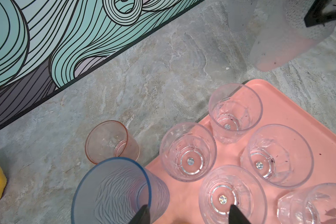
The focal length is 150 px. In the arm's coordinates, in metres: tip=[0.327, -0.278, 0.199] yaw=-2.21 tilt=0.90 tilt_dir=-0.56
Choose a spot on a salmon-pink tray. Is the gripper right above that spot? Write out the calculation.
Salmon-pink tray: pixel (335, 149)
Where the gripper would land: (198, 203)
Error right in the picture ~ 0.266 m
Error up in the picture ~ 0.085 m
Picture right, in the arm's axes = (cos(yaw), sin(yaw)) = (cos(-2.21), sin(-2.21)) = (-0.597, -0.803)
Picture up, in the arm's axes = (-sin(yaw), cos(yaw)) = (0.803, -0.597)
Move = error right * picture right + error up * picture up = 0.266 * (-0.597, -0.803) + 0.085 * (0.803, -0.597) = (-0.091, -0.264) m
New position = tip + move = (0.327, -0.278) + (-0.091, -0.264) = (0.236, -0.542) m
Distance to move = sqrt((-0.091)**2 + (-0.264)**2) = 0.279 m
Lined up (within 0.02 m)? 0.279 >= 0.02, so no
